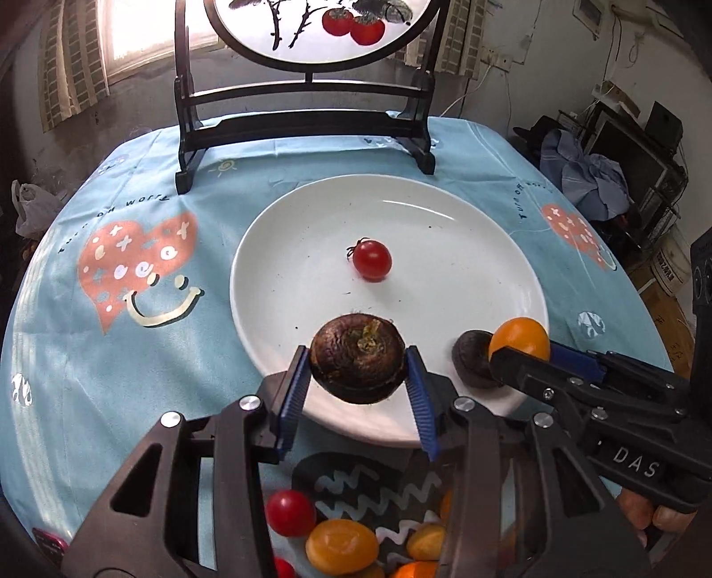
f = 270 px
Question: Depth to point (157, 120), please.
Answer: 669mm

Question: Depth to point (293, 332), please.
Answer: 185mm

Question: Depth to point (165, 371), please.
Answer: 154mm

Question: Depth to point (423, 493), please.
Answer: 132mm

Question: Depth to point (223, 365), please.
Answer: 167mm

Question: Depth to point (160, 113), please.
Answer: 656mm

